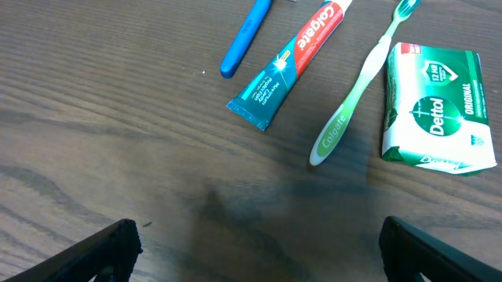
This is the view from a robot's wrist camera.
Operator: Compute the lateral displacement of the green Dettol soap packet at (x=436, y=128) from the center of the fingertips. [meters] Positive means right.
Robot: 0.11
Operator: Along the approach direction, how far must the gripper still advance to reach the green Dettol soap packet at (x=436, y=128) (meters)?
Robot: 0.07
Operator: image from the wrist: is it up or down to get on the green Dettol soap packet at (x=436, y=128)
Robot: up
